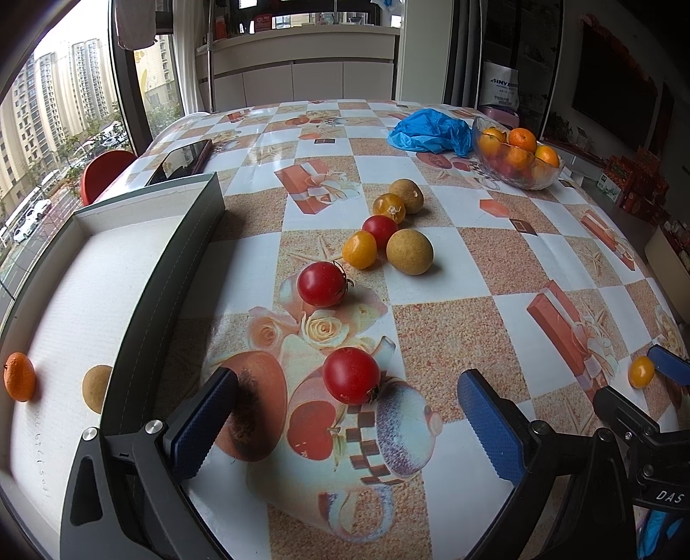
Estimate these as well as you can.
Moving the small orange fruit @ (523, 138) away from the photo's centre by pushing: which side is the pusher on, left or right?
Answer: left
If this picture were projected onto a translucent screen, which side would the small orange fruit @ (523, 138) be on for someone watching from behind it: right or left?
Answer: left
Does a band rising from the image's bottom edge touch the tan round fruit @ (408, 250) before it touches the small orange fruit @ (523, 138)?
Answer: yes
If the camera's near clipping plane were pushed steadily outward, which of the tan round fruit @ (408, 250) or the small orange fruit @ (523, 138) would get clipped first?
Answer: the tan round fruit
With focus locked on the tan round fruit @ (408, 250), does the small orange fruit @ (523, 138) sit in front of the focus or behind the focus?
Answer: behind the focus
